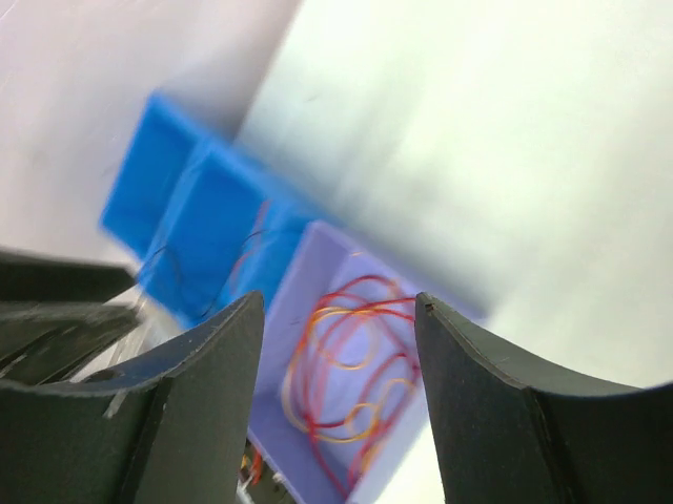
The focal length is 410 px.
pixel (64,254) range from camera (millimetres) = 569
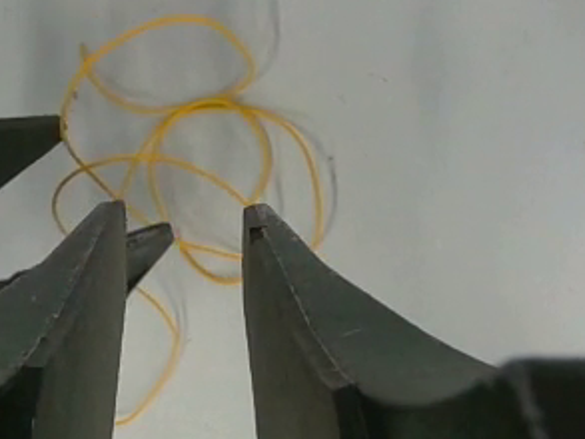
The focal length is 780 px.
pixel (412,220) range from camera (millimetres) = 315
